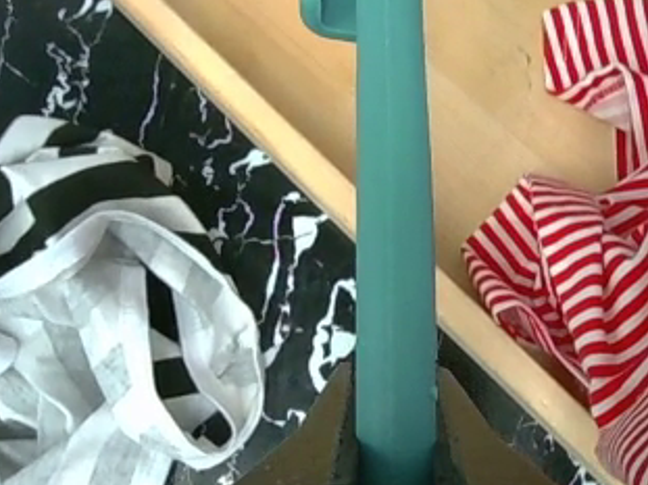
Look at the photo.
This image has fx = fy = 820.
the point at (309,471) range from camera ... 93 mm
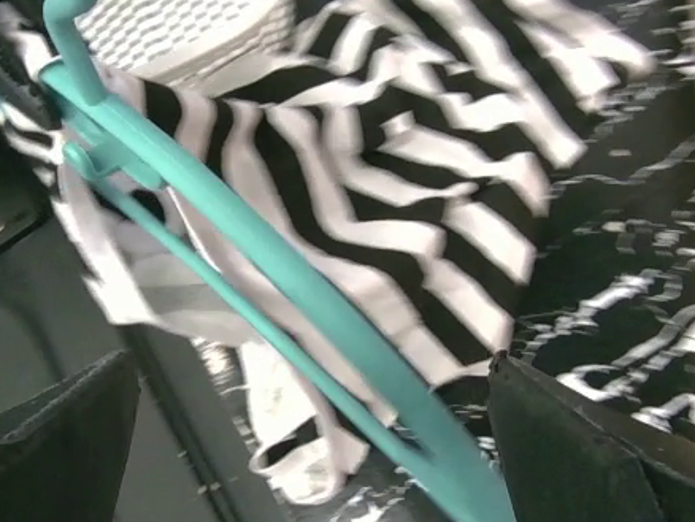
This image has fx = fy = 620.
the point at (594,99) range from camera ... 383 mm
